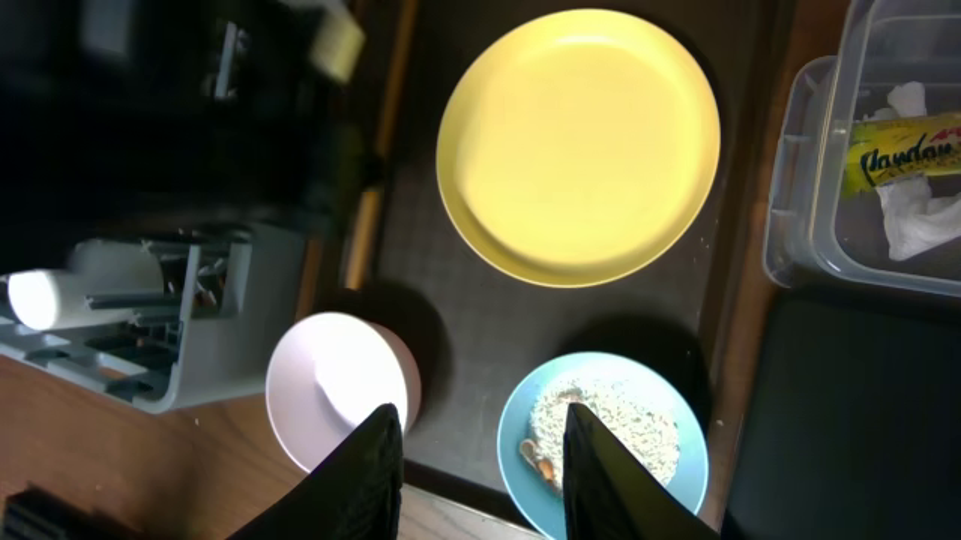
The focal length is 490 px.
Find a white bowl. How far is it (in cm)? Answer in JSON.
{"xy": [344, 386], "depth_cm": 39.0}
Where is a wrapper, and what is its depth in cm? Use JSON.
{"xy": [909, 150], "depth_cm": 24.4}
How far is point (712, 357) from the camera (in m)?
0.303
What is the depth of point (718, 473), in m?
0.298
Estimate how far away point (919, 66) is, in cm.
26.2
